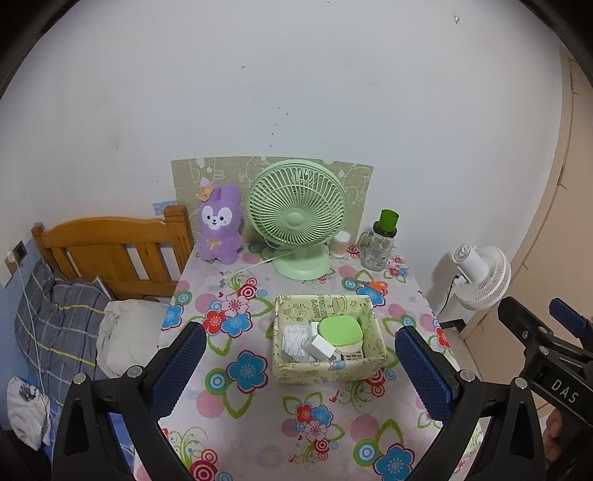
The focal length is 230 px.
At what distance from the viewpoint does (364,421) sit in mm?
334

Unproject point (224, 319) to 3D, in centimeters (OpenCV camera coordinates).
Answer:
(-17.4, 14.2, 49.7)

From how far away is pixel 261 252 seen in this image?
2.309ft

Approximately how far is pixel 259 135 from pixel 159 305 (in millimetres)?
565

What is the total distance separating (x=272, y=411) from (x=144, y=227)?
0.656 metres

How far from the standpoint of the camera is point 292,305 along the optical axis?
45.7 cm

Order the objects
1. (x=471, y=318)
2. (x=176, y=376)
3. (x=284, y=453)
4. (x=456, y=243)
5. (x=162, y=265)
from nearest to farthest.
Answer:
(x=176, y=376)
(x=284, y=453)
(x=162, y=265)
(x=456, y=243)
(x=471, y=318)

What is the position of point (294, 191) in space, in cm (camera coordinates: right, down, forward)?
(-1.0, -12.9, 42.1)

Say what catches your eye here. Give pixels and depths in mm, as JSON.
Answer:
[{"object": "worktop", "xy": [259, 425], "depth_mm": 320}, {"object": "purple plush rabbit", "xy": [220, 225], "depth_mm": 591}, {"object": "mint-green desk fan", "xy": [298, 218], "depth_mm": 456}, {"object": "small cotton-swab jar", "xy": [340, 245], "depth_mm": 687}, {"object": "pale yellow printed fabric basket", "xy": [327, 368], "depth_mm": 335}]

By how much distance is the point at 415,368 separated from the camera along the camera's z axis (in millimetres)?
84

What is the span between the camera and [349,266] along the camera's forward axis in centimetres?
68.6

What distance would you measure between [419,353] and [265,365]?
15.70 inches

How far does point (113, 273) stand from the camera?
0.724 metres

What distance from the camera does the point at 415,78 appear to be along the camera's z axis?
0.428 metres

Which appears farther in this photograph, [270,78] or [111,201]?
[111,201]

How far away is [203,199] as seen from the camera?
1.920 feet

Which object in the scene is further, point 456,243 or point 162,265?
point 456,243

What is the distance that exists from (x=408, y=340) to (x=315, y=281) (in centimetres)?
52.9
